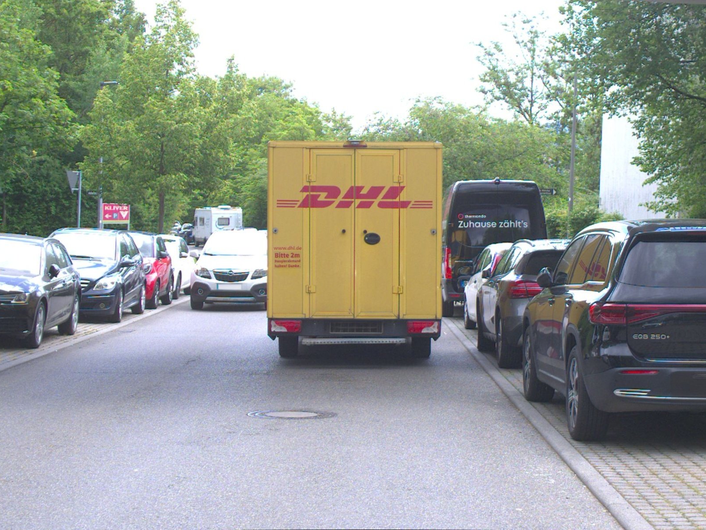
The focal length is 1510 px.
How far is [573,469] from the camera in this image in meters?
10.2

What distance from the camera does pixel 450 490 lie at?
9337mm

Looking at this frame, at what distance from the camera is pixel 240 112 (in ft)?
137

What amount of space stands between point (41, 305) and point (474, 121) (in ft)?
109

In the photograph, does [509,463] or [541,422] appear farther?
[541,422]

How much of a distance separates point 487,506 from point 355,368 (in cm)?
948

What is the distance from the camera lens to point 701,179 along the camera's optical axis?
104ft

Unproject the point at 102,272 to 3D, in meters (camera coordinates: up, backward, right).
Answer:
(-0.12, -26.14, -4.33)

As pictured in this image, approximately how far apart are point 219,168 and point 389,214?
928 inches

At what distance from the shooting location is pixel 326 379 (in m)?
16.8

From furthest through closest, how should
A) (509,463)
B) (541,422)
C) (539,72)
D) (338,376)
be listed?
(539,72) → (338,376) → (541,422) → (509,463)

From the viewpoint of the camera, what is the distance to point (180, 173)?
4040 centimetres

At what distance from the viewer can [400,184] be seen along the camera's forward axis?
692 inches

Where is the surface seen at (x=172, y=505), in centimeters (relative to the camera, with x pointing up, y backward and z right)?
(-139, -881, -105)

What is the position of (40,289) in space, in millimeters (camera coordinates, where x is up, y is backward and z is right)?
(-326, -19975, -4123)

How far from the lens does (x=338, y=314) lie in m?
17.6

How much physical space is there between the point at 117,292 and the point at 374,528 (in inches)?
720

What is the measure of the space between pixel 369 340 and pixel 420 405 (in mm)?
3599

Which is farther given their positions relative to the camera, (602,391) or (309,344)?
(309,344)

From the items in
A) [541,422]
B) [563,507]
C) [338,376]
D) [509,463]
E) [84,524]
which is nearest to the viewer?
[84,524]

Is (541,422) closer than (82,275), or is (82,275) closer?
(541,422)

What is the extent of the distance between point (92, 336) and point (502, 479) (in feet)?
46.2

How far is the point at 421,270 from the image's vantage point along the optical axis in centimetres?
1759
